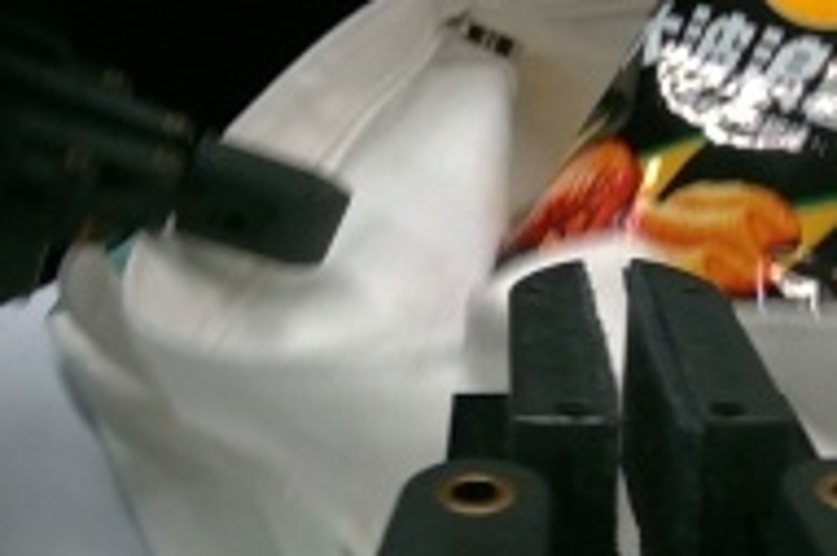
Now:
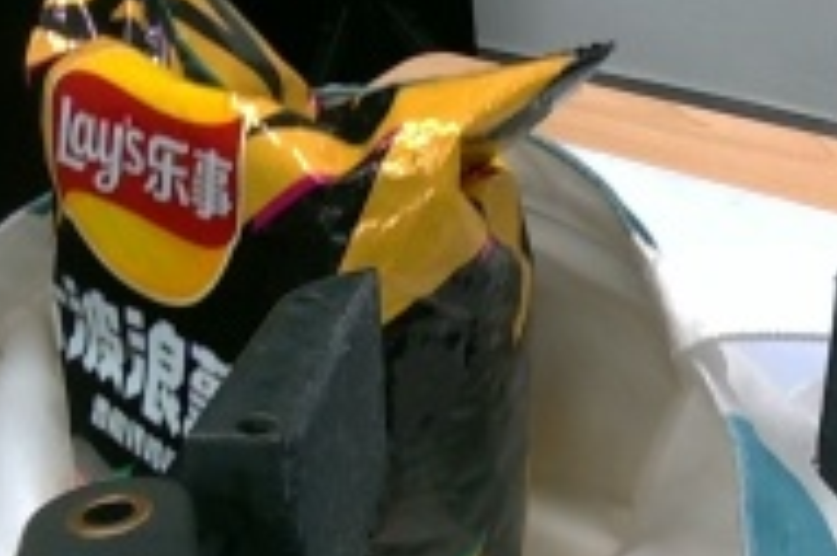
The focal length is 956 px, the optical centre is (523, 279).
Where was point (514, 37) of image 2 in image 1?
hidden
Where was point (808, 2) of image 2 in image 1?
out of view
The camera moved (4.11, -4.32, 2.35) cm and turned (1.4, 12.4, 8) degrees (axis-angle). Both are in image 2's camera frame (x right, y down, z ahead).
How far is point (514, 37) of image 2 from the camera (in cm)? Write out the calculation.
Same point in image 1: hidden, so can't triangulate
Estimated depth ≈ 174.9 cm
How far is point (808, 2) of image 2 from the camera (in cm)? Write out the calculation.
Same point in image 1: out of view, so can't triangulate
Estimated depth ≈ 144.2 cm
